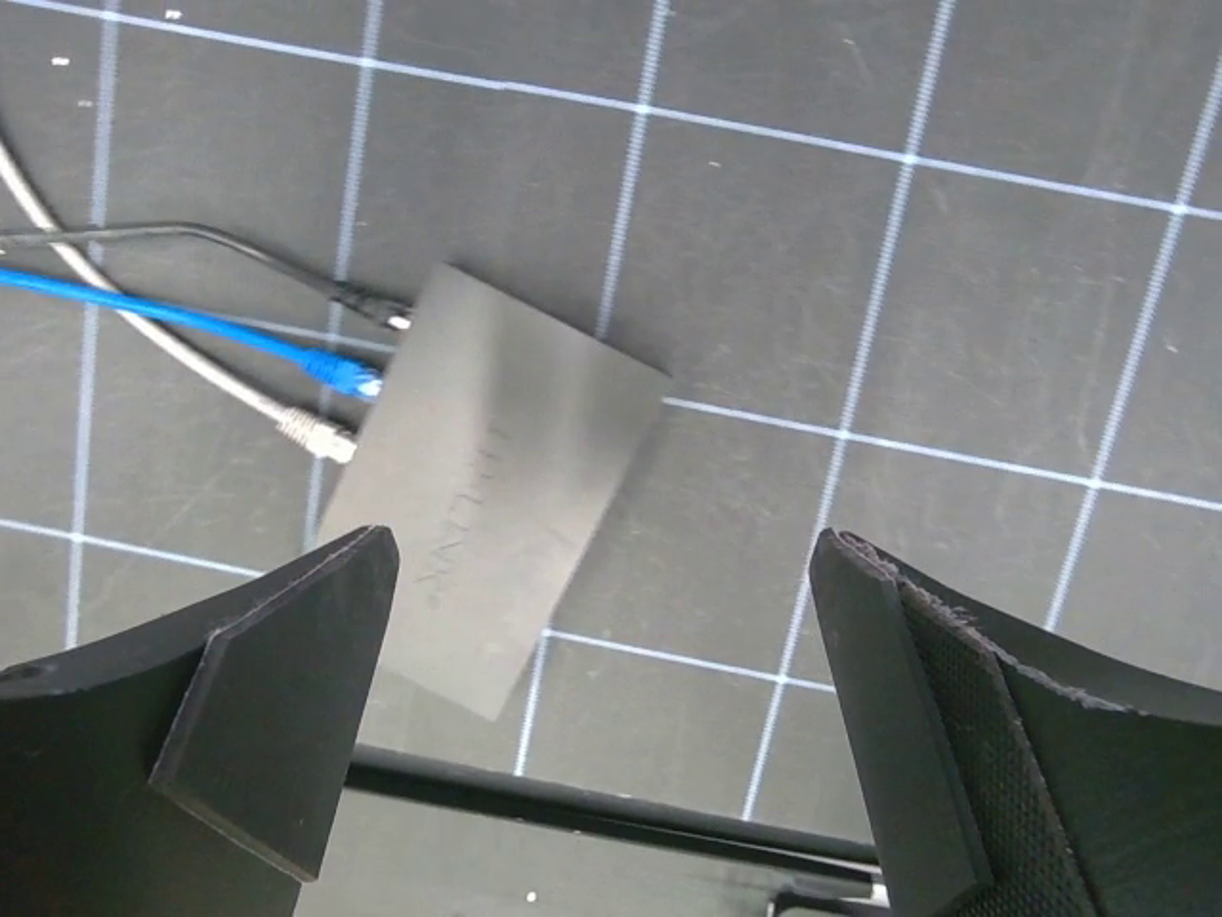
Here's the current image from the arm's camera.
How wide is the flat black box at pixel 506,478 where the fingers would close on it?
97 mm.

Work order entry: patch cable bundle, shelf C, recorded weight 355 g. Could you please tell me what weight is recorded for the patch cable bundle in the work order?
The recorded weight is 355 g.

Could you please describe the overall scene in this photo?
A flat grey device with cables plugged into one side rests on a dark mat marked with a pale grid. The cables are black, blue and whitish, and two dark gripper fingers reach in from the lower left and lower right.

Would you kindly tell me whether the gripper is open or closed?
The gripper is open.

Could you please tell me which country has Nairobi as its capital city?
Nairobi is the capital of Kenya.

